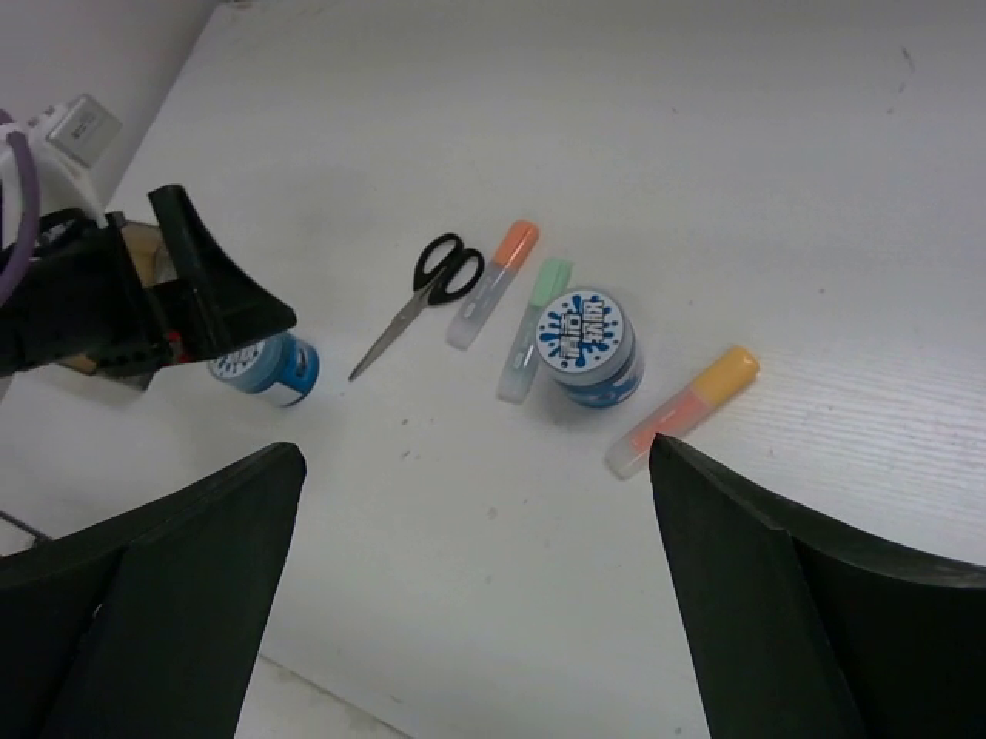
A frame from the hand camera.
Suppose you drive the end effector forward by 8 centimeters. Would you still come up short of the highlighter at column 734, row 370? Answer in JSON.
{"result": true}
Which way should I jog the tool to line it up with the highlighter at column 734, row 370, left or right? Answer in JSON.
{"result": "right"}
